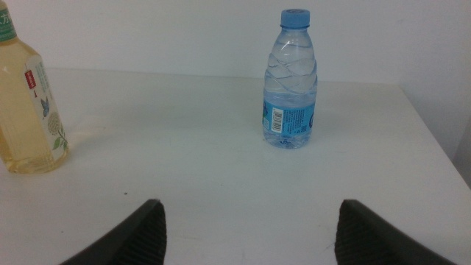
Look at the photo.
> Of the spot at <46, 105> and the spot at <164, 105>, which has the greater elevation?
the spot at <46, 105>
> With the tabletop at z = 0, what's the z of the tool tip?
14.7 cm
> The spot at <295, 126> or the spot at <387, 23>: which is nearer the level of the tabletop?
the spot at <295, 126>
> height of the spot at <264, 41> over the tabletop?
7.1 cm
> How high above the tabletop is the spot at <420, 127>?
0.0 cm
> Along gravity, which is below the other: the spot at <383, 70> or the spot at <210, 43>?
the spot at <383, 70>
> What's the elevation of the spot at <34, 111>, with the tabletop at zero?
7.6 cm
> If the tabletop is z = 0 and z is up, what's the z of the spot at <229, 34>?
8.3 cm
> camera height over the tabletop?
23.4 cm
